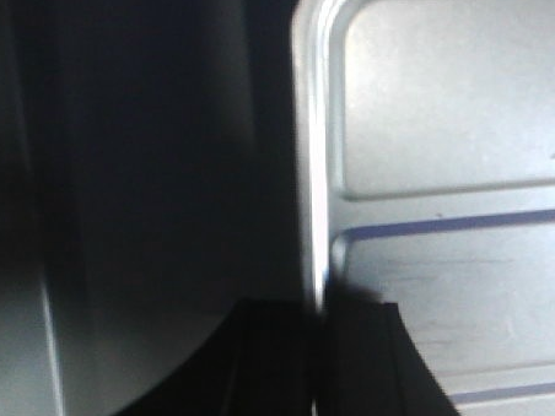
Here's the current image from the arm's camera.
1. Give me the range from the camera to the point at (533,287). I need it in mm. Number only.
122
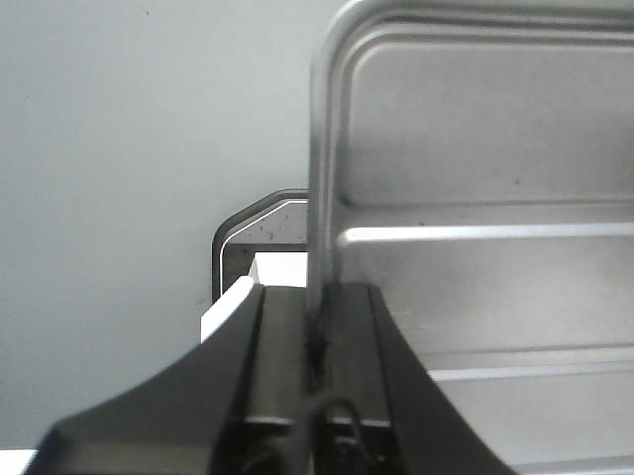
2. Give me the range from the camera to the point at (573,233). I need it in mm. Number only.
128
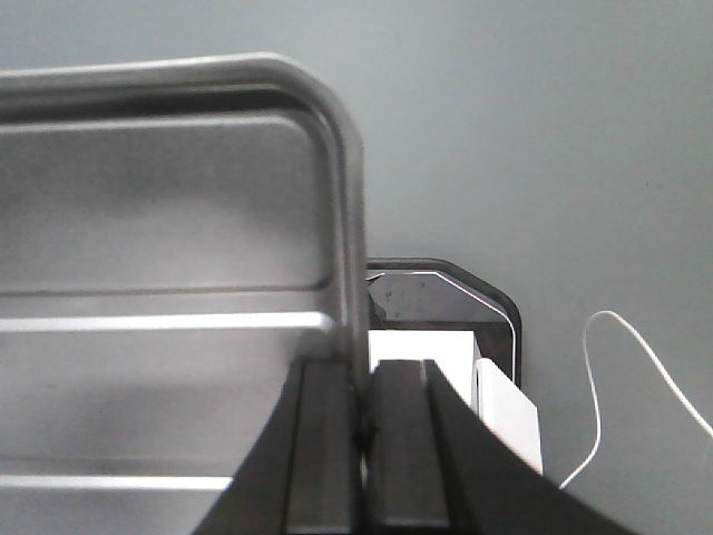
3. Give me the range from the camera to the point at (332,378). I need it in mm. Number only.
111
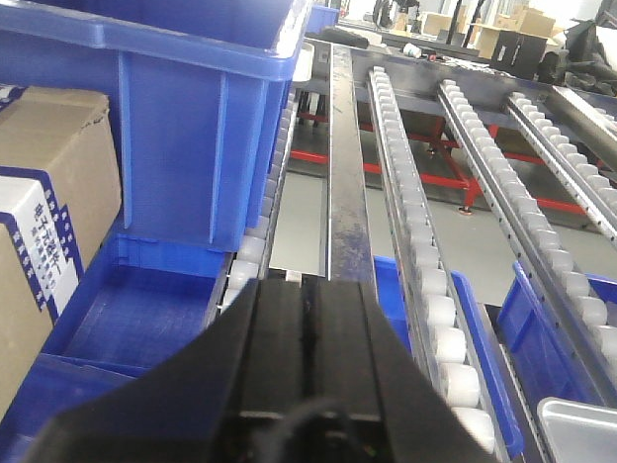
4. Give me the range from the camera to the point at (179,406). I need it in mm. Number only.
67
